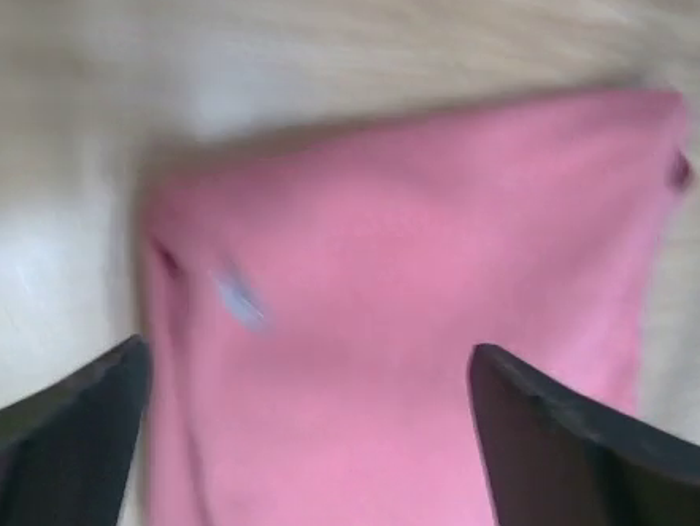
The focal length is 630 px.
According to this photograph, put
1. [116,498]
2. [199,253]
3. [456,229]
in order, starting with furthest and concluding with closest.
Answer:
[456,229] > [199,253] > [116,498]

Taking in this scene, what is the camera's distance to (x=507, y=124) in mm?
243

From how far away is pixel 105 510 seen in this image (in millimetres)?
105

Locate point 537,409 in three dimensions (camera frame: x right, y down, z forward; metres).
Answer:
(0.029, 0.022, 0.096)

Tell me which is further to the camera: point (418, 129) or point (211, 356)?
point (418, 129)

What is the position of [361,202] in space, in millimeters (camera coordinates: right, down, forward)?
(4, -20, 209)

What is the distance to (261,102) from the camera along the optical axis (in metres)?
0.196

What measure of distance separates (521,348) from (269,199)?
14.7cm

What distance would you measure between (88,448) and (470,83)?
19.2 centimetres

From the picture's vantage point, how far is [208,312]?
0.634ft

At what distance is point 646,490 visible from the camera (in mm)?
65

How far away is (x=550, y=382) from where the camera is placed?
107 mm

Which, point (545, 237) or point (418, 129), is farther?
point (545, 237)

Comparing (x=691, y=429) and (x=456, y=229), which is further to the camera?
(x=691, y=429)

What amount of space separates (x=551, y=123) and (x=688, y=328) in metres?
0.264

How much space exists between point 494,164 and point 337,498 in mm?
152

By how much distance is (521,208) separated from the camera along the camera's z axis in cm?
25.3

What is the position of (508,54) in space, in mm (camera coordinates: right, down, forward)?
(61, -80, 241)

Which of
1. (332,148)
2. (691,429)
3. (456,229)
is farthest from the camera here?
(691,429)

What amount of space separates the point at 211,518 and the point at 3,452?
182 millimetres

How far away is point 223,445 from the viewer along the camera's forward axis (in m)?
0.223

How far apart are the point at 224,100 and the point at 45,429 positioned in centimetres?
12.8

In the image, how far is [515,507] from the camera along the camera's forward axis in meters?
0.106
